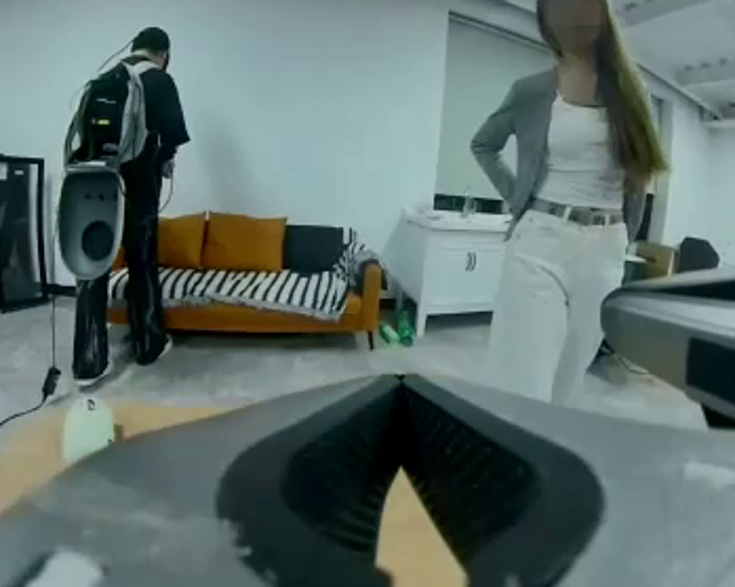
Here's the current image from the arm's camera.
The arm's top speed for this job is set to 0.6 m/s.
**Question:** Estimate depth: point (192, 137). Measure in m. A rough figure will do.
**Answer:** around 1.8m

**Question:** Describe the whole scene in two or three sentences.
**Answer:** Two people stand in a pale-walled room, one on the left with a backpack and dark clothes, the other on the right in a grey jacket, white top and white trousers. Between them are an orange sofa with cushions and a striped throw, and a white cabinet with a tap on top. Grey and black gripper parts fill the foreground.

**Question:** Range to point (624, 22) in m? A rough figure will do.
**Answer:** around 1.6m

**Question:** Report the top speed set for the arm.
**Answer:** 0.6 m/s

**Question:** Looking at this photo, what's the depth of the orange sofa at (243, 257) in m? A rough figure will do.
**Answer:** around 1.9m

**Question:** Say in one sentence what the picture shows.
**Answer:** Seen past a gripper, two people stand in a room with an orange sofa and a white sink cabinet.

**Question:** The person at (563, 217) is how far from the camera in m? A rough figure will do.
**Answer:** around 0.7m

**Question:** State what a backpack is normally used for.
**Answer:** It is used for carrying things on a person's back.

